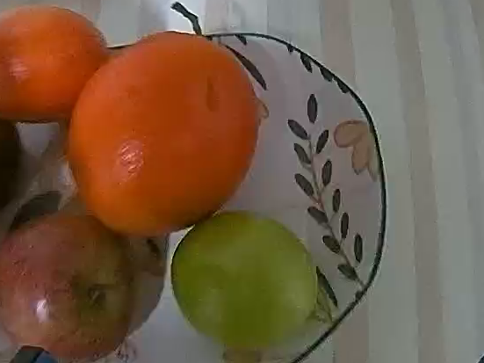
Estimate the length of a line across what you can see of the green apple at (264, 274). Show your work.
Real span ~ 5.5 cm
Edge pixels: (188, 324), (307, 247)
Span in pixels = sqrt((307 - 188)**2 + (324 - 247)**2) = 142 px
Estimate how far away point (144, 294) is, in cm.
23.4
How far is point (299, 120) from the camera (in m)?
0.253
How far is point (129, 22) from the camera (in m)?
0.297
